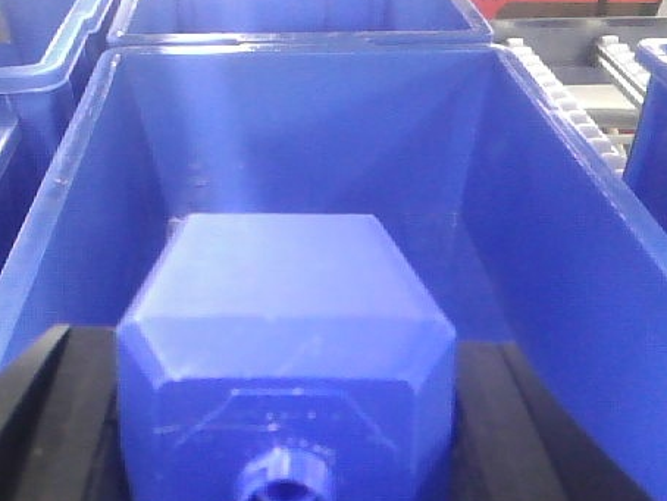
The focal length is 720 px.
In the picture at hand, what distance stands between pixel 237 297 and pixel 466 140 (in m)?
0.603

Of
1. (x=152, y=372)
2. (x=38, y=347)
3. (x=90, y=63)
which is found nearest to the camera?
(x=152, y=372)

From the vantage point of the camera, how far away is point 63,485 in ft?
0.255

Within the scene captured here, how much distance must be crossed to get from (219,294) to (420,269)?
556 mm

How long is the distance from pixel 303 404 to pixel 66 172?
1.292 feet

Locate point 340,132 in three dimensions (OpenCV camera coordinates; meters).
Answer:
(0.006, -0.107, 0.656)

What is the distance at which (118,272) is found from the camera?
530 mm

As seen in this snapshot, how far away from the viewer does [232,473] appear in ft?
0.273

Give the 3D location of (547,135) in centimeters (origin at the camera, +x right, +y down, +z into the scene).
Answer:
(14.9, -8.1, 52.6)

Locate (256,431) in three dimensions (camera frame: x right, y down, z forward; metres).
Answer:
(-0.009, 0.020, 0.081)

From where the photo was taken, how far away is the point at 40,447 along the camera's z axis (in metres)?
0.083

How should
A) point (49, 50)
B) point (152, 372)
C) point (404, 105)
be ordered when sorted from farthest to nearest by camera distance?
1. point (404, 105)
2. point (49, 50)
3. point (152, 372)

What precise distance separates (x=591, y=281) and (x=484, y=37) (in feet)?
0.882

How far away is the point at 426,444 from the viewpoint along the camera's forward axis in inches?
3.41

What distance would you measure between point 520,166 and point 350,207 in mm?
177

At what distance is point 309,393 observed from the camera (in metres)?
0.080

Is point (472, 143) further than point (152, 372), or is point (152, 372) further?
point (472, 143)

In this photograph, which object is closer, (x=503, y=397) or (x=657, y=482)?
(x=503, y=397)

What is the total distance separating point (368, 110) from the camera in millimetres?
647

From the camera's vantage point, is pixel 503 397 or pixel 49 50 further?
pixel 49 50

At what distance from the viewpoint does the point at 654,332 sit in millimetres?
397

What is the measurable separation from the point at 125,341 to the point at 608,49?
3.690ft

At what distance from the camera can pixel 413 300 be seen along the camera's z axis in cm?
9.3
